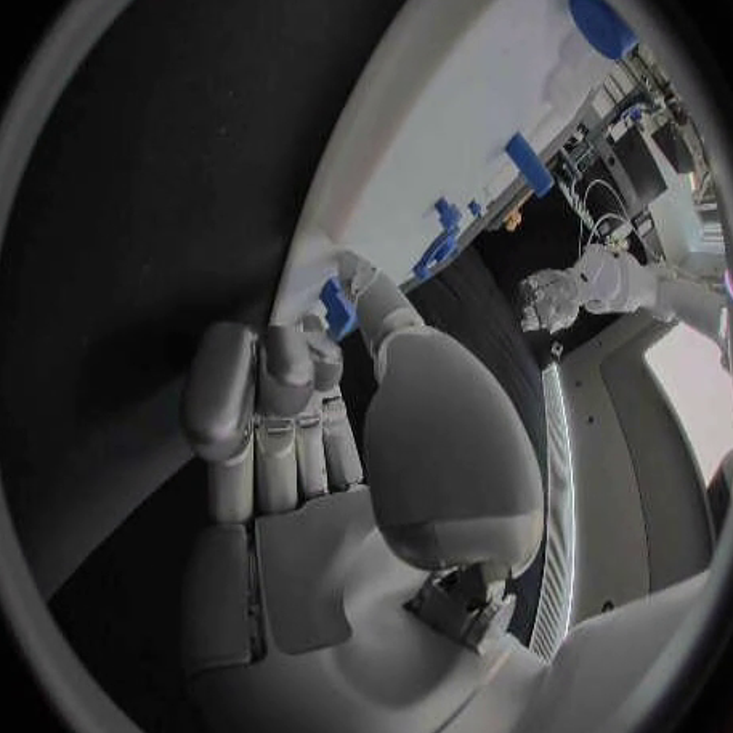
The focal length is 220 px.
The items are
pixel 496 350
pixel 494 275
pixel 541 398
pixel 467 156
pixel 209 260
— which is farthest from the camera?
pixel 494 275

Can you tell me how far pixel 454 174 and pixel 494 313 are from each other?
2.063 metres

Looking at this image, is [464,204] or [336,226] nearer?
[336,226]

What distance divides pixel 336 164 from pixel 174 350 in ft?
0.295

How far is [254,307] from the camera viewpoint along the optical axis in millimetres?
102

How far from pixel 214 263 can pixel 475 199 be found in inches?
10.81

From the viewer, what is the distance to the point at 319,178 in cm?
6.4

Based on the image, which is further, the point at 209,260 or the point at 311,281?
the point at 311,281

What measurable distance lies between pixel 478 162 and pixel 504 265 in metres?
2.893

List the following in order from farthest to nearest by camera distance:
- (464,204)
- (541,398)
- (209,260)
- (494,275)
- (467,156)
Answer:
(494,275) > (541,398) > (464,204) > (467,156) > (209,260)

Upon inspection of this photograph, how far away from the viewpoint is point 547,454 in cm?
146.5

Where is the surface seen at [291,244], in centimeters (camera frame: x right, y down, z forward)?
(-3.3, -4.3, 8.6)

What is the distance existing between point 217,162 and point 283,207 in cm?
3.2

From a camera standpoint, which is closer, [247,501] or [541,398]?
[247,501]

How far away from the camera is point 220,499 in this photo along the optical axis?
0.231 feet

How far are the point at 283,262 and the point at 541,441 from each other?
223.8 cm

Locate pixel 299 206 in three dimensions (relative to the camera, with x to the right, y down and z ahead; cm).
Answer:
(-2.6, -5.1, 7.4)

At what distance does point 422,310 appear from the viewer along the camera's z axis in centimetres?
109.9

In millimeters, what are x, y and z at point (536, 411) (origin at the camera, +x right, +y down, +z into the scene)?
(1620, 348, 1672)

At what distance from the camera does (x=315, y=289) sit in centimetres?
12.4

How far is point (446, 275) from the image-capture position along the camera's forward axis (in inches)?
56.32

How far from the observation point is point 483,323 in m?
1.526

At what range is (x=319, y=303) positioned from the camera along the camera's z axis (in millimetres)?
146
